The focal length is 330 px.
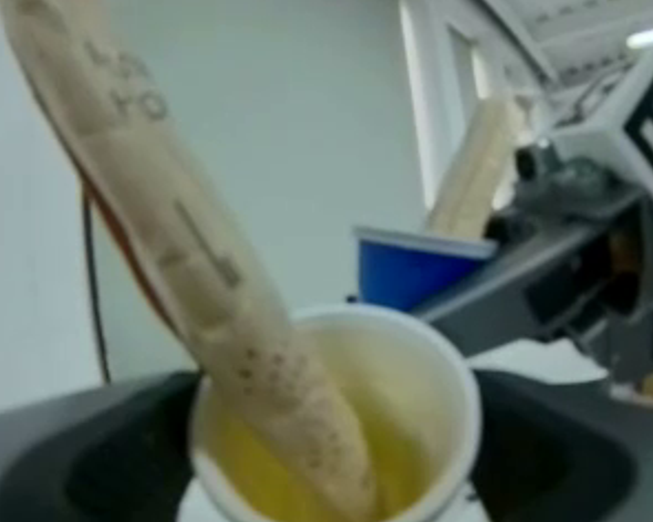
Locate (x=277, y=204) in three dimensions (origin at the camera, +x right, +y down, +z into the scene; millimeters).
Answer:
(-155, -178, 1042)

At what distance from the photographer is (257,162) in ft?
3.24

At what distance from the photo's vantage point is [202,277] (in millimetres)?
63

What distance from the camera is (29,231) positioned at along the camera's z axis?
0.49m

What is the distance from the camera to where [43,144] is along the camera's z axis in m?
0.49

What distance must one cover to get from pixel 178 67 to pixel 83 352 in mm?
763

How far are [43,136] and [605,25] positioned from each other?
3.62 m

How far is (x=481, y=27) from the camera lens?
1937 mm

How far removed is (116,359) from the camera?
0.71 m

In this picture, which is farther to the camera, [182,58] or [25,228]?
[182,58]

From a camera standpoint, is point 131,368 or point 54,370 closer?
point 54,370

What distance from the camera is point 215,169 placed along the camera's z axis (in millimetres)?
891

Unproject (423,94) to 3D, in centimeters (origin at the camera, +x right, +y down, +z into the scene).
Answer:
(52.0, -87.0, 157.6)

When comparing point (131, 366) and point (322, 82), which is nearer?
point (131, 366)

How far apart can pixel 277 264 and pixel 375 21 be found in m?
1.31

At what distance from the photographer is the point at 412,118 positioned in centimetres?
159.6

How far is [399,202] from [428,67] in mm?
771

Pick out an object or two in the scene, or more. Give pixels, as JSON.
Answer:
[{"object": "yellow cup", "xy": [408, 454]}, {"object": "tube", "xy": [167, 242]}]
